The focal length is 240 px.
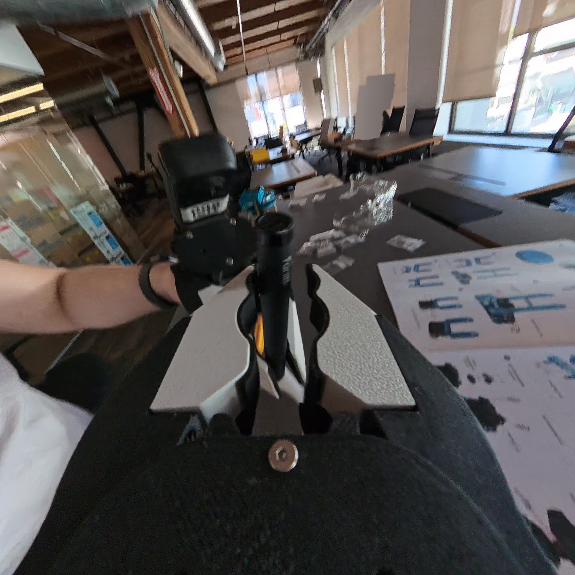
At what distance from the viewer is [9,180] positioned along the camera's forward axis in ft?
7.43

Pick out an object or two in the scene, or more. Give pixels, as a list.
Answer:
- orange plastic handle (258, 333)

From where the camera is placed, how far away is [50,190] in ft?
8.71

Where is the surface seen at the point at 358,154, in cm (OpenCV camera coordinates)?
(89.4, -168.4, 304.5)

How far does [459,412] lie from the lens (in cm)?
6.2

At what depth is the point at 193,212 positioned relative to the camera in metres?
0.19

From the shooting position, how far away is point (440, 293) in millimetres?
340

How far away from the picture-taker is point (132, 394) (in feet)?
0.22

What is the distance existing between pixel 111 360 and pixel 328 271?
233.3 cm

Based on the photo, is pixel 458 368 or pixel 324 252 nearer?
pixel 458 368

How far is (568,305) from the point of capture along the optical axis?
0.27 metres

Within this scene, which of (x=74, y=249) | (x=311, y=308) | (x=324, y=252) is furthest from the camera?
(x=74, y=249)

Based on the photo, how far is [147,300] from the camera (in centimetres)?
29.2

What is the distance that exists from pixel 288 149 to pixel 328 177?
9.269 ft

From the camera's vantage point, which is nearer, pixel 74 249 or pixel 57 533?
pixel 57 533

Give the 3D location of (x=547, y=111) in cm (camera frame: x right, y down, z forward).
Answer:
(319.5, -215.5, 296.0)

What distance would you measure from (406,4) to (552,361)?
6705 mm

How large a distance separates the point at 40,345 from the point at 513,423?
3.12 metres
